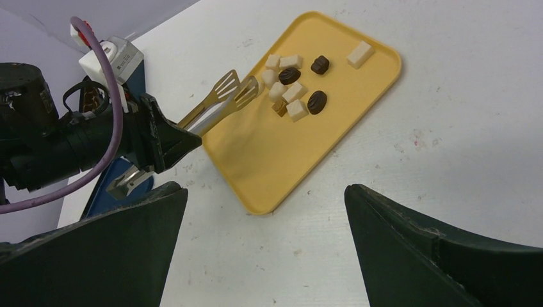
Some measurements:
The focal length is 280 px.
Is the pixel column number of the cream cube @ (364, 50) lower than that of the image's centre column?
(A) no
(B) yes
(A)
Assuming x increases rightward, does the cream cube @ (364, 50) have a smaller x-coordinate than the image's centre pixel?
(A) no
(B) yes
(A)
